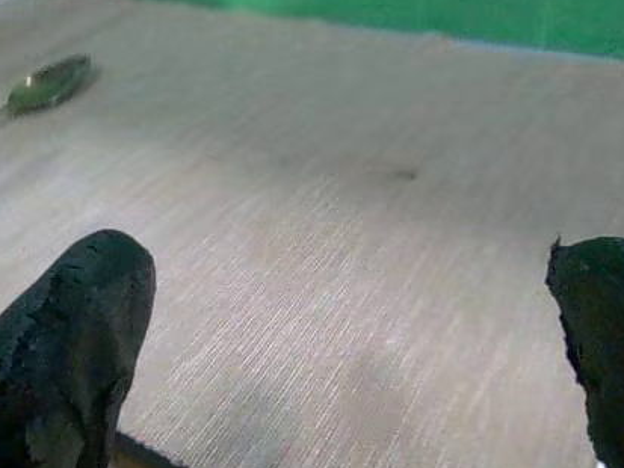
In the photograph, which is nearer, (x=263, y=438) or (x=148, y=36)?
(x=263, y=438)

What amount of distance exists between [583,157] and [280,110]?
0.535 ft

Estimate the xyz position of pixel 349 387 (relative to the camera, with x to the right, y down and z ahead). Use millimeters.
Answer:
(13, 51, 205)

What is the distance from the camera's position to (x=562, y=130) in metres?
0.31

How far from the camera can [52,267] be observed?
0.279 ft

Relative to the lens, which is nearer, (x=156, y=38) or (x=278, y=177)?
(x=278, y=177)

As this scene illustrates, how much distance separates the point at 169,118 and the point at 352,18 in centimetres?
16.6

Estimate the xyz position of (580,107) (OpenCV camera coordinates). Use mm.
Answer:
(146, -68, 327)

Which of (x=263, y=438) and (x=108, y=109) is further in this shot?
(x=108, y=109)

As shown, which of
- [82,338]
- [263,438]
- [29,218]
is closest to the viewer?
[82,338]

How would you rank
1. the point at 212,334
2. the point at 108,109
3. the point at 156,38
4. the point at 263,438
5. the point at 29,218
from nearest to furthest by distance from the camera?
the point at 263,438 → the point at 212,334 → the point at 29,218 → the point at 108,109 → the point at 156,38

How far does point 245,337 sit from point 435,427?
0.07 metres

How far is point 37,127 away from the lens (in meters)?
0.35

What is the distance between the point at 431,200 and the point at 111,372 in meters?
0.21

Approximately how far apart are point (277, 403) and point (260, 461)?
0.80 inches

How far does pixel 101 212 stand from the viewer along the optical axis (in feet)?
0.95

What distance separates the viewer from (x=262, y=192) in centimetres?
29.1

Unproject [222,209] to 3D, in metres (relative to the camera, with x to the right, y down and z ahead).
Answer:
(-0.041, -0.012, 0.283)

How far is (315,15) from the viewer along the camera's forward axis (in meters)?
0.45

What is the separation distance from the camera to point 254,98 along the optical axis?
1.187 feet

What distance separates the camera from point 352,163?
0.30m

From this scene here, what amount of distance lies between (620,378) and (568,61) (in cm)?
33.4

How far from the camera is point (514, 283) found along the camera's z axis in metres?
0.23
